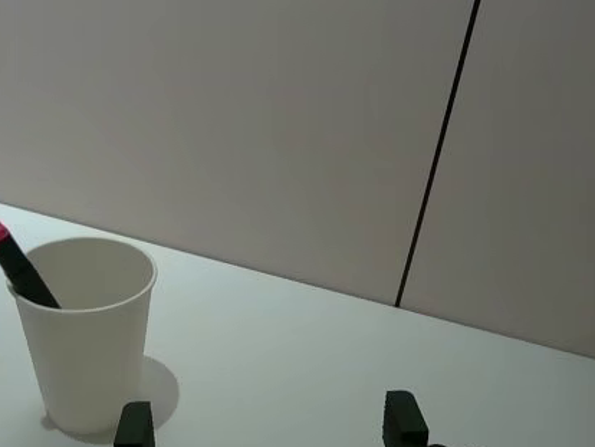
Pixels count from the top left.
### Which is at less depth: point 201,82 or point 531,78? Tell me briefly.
Point 531,78, by the look of it.

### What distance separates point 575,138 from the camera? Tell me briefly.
17.8in.

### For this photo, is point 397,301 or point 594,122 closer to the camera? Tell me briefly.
Point 594,122 is nearer the lens.

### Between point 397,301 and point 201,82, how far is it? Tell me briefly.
Estimated: 10.9in.

